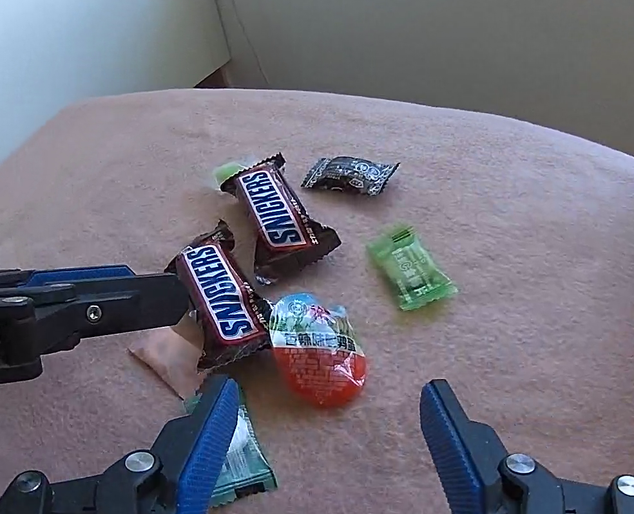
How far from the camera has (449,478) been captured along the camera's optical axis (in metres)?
0.080

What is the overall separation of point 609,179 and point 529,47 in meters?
0.421

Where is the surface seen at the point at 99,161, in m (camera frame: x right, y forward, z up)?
(-0.186, 0.298, 0.085)

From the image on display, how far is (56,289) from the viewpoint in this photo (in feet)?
0.316

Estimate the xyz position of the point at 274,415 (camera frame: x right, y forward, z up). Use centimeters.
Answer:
(-1.7, 14.2, -6.0)

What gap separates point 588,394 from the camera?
0.401 feet

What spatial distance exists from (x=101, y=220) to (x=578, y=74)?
2.129ft

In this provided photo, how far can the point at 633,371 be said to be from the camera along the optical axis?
122 millimetres

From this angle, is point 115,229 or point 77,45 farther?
point 77,45

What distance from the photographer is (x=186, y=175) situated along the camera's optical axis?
0.254 metres

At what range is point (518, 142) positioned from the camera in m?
0.224

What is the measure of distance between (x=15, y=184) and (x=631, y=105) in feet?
2.743

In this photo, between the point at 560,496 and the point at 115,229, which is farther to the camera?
the point at 115,229

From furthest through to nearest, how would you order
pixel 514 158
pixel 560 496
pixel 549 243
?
pixel 514 158 → pixel 549 243 → pixel 560 496

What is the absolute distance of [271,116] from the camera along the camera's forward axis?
0.287m

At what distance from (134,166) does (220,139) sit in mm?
71

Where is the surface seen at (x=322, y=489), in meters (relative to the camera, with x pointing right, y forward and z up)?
(0.002, 0.119, -0.079)

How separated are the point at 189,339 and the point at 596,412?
6.86 inches

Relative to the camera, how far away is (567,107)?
20.41 inches

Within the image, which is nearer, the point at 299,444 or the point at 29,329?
the point at 29,329

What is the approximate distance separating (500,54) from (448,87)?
0.369 ft

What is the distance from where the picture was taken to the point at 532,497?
5.8 centimetres

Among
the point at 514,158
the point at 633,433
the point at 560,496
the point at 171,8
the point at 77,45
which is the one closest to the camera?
the point at 560,496
